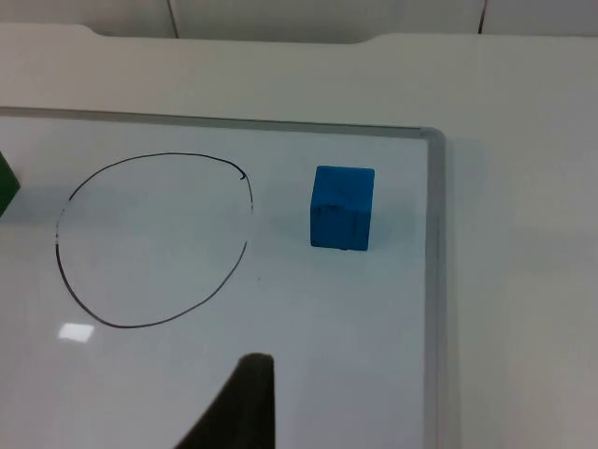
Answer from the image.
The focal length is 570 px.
* **the blue cube length estimate:** 6.9 cm.
* **depth at the blue cube:** 44.2 cm.
* **the blue cube breadth:** 4.7 cm.
